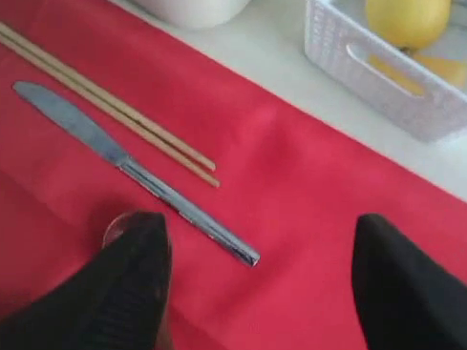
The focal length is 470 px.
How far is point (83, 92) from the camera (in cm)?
32.9
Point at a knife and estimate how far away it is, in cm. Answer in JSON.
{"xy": [137, 173], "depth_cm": 31.3}
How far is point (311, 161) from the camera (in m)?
0.317
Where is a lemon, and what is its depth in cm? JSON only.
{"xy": [409, 2], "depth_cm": 30.4}
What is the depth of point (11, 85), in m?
0.332
